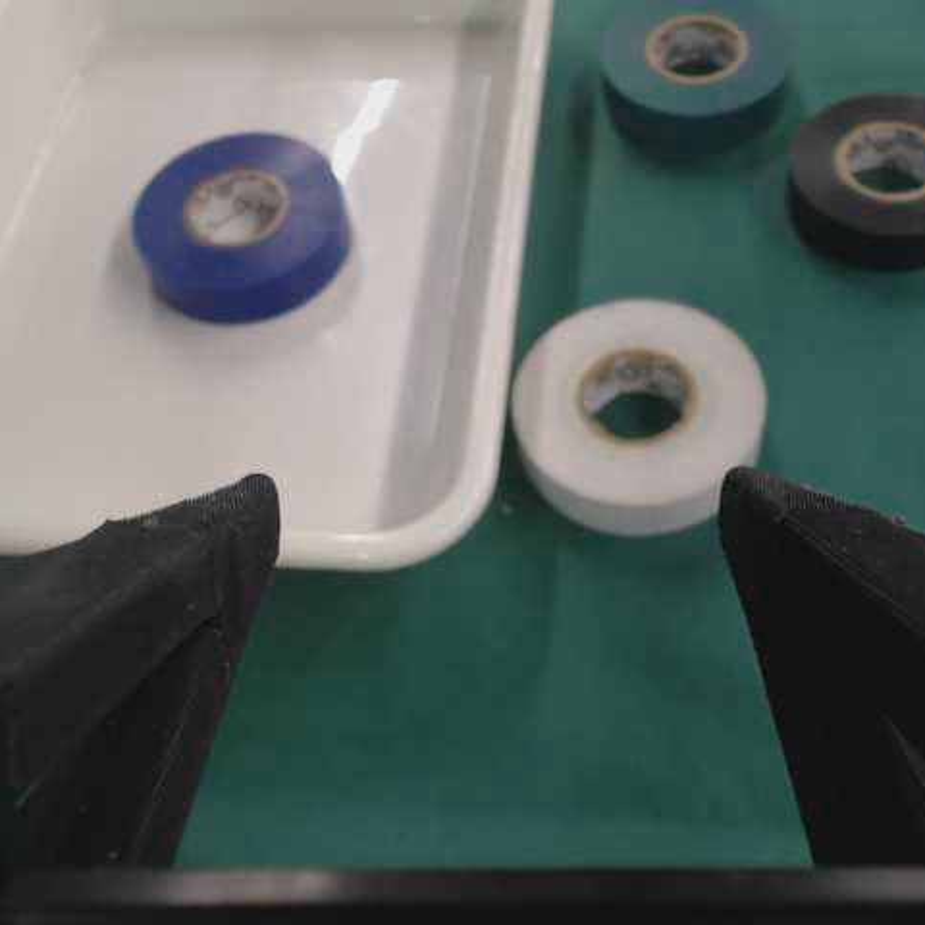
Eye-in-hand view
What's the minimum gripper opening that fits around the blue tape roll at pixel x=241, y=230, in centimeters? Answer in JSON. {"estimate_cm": 7.0}
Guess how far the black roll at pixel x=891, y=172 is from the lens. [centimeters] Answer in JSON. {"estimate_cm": 42.8}
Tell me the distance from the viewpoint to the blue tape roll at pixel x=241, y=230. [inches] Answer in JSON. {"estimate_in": 17.2}
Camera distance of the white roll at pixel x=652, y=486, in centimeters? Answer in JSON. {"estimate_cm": 35.3}
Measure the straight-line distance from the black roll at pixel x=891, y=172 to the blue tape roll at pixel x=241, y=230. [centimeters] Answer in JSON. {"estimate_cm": 22.9}
